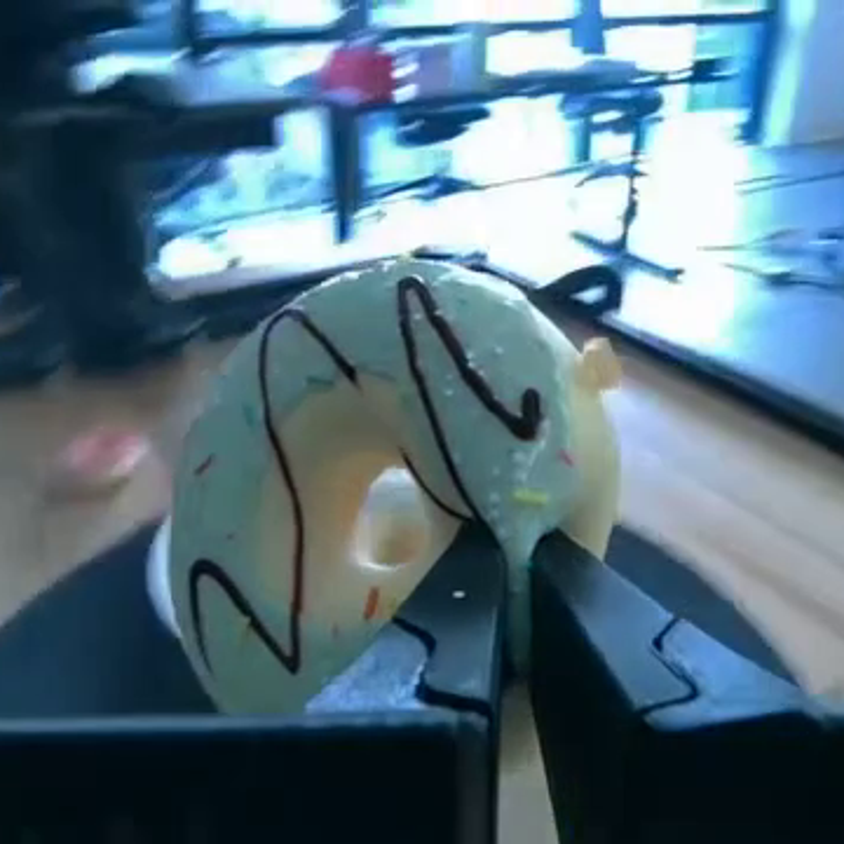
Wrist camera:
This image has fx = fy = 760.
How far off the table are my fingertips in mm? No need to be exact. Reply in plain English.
The tool tip's height over the table is 211 millimetres.
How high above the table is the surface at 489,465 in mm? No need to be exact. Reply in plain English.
Relative to the table, the height of the surface at 489,465 is 224 millimetres.
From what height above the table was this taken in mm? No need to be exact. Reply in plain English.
The lens's height over the table is 284 millimetres.
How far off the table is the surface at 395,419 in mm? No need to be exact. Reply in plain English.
Relative to the table, the height of the surface at 395,419 is 224 millimetres.
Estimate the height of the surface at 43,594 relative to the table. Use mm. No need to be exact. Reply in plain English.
The surface at 43,594 is 0 millimetres above the table.
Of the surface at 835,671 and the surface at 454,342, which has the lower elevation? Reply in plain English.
Of the surface at 835,671 and the surface at 454,342, the surface at 835,671 is lower.
